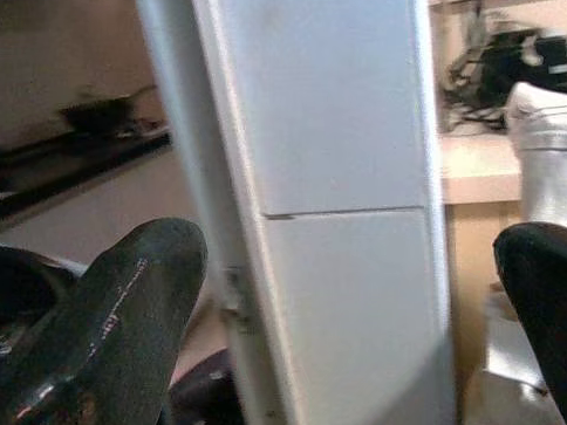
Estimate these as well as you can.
**What is the depth value of point <390, 176>? Roughly is fine.**
31 centimetres

**Estimate the camera's range to the white cabinet panel at <313, 90>. Roughly is fine. It may not be in the frame, in which case answer "can't see it".**
30 centimetres

